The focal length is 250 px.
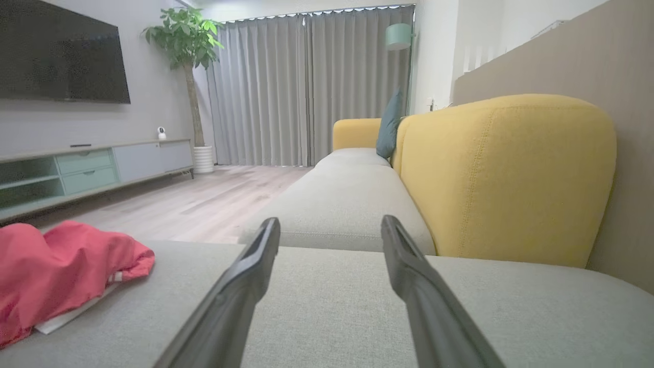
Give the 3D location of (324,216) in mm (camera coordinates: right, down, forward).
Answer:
(-8, 37, 734)

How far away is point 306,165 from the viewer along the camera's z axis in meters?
3.882

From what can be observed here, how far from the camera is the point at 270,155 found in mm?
3969

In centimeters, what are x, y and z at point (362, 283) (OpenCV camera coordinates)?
(5.3, 11.9, 37.7)

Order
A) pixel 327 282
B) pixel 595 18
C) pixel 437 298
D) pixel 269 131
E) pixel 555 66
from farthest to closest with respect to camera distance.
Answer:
pixel 269 131
pixel 555 66
pixel 595 18
pixel 327 282
pixel 437 298

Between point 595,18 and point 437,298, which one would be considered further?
point 595,18

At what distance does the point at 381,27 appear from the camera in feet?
10.754

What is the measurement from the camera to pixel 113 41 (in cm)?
224.6

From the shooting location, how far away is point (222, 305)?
67 mm

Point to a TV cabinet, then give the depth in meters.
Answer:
[92,163], 1.922 meters

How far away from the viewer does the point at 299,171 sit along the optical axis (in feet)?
11.324

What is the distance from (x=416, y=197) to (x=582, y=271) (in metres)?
0.583

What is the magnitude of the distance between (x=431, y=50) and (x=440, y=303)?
2.722 meters

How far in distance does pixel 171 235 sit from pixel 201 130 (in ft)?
7.658

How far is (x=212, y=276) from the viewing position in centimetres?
40.9

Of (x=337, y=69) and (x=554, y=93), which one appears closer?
(x=554, y=93)

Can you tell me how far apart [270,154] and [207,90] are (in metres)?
1.349

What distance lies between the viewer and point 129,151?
2.203 meters
